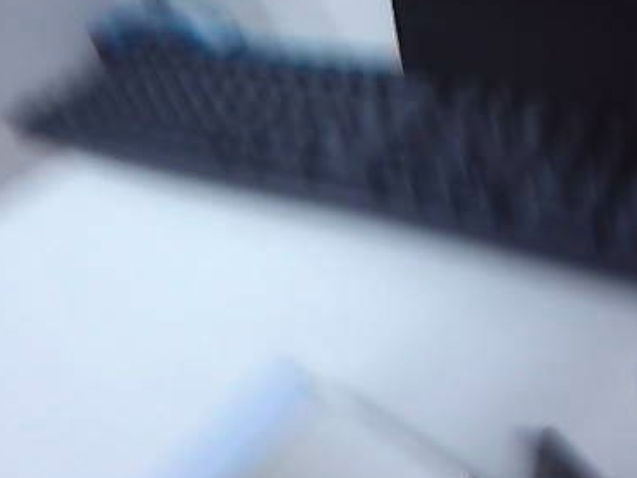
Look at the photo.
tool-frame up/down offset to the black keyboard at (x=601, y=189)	11.4 centimeters down
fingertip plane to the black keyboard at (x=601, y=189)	21.9 centimeters
